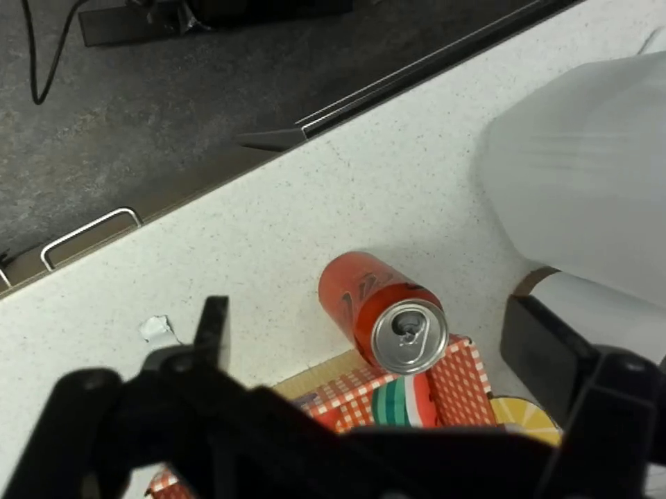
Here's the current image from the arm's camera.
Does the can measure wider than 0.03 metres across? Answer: yes
